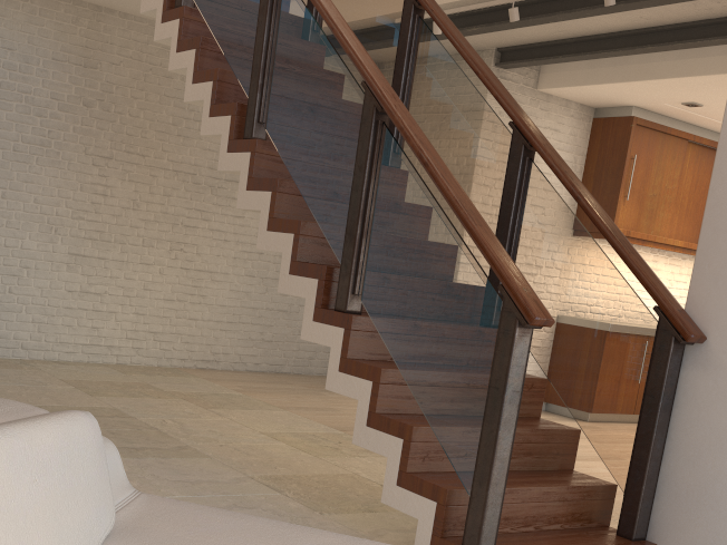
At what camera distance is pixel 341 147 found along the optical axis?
4.49 metres

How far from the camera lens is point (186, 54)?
18.8 feet

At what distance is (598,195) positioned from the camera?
913 cm

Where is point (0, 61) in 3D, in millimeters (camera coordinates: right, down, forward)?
(-2769, -1589, 7616)

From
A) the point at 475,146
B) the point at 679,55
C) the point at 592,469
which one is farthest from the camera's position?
the point at 679,55

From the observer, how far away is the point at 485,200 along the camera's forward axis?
5.01m

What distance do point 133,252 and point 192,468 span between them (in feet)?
12.7

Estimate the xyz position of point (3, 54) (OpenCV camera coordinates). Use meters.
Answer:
(-2.74, -1.65, 7.63)

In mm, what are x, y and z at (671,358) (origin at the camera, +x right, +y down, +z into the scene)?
(1248, 353, 4006)

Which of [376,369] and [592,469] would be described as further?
[592,469]

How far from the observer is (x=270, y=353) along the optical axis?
9.28 metres

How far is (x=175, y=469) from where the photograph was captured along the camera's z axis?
187 inches

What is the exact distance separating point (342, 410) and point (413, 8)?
3177 mm

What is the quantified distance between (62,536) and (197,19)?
4.50 meters

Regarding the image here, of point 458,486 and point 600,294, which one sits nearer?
point 458,486

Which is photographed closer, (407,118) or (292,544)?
(292,544)

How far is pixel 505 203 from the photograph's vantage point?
4.84m

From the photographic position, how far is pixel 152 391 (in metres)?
7.12

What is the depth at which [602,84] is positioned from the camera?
8279 millimetres

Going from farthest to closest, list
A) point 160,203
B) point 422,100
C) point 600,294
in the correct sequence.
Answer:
point 160,203 → point 422,100 → point 600,294

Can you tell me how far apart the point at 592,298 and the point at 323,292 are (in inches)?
46.9

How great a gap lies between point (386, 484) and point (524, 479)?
0.59 metres

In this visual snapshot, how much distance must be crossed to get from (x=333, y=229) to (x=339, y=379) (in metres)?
0.70
